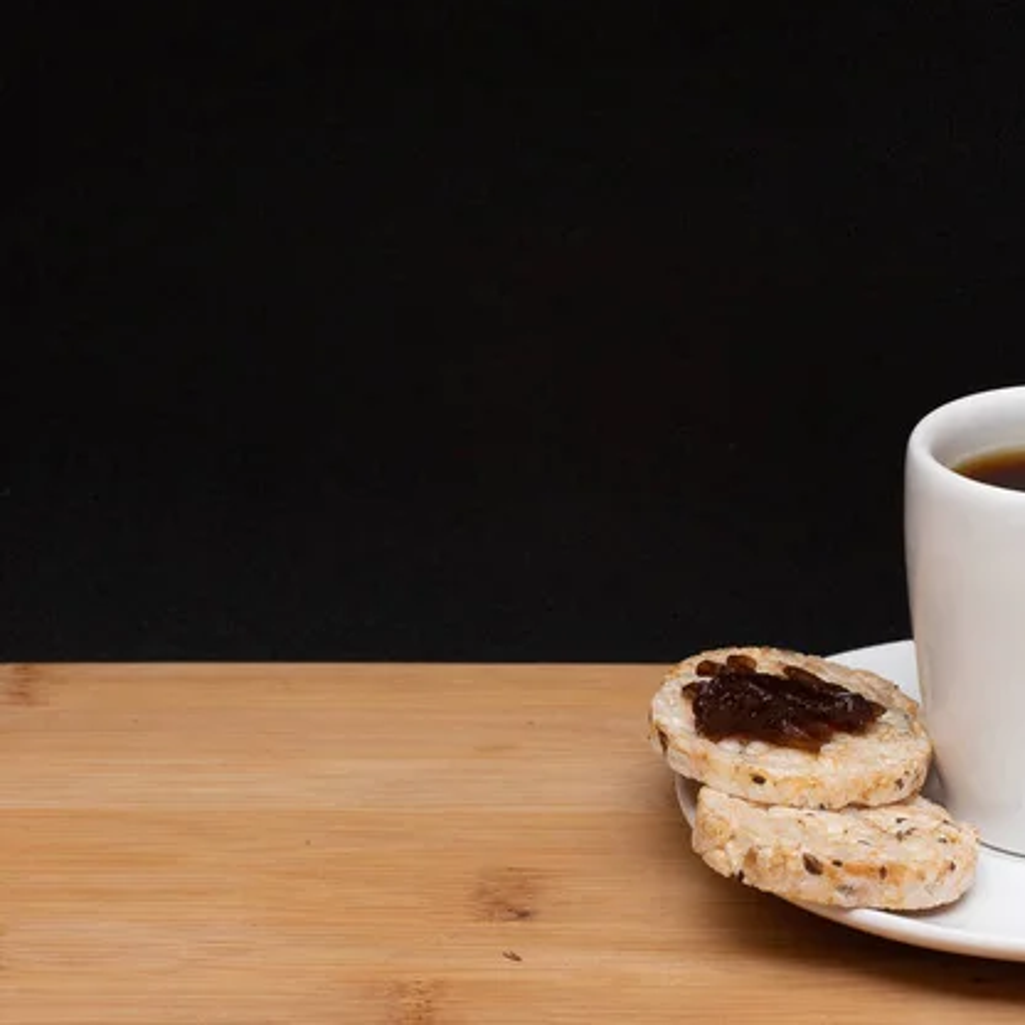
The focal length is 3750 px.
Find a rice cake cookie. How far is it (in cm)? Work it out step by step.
Location: (838, 851)
Opposite edges: (693, 836), (974, 866)
Apparent size = √((974 − 693)² + (866 − 836)²) = 283 px
Physical size ≈ 5.3 cm
Depth = focal length × physical size / apparent size = 3750 × 5.3 / 283 = 70.2 cm
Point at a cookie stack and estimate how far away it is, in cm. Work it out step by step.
Location: (809, 779)
Opposite edges: (668, 673), (964, 893)
Apparent size = √((964 − 668)² + (893 − 673)²) = 369 px
Physical size ≈ 7.0 cm
Depth = focal length × physical size / apparent size = 3750 × 7.0 / 369 = 71.1 cm
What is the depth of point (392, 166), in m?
0.942
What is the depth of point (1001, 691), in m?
0.721
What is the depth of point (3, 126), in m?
0.943
